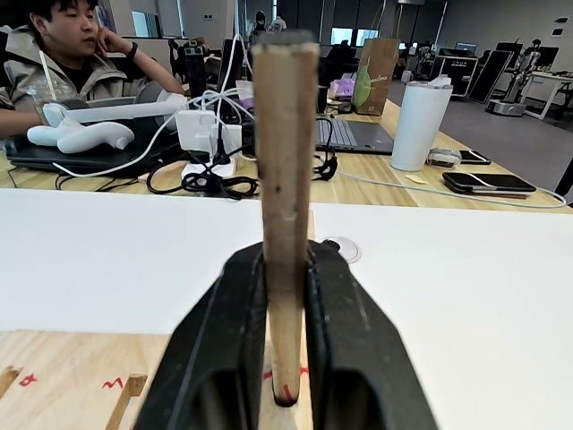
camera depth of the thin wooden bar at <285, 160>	6.0 cm
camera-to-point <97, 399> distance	17.3 cm
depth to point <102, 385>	18.0 cm
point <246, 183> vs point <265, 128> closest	point <265, 128>
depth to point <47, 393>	17.3 cm
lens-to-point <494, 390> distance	21.2 cm
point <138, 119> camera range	59.4 cm
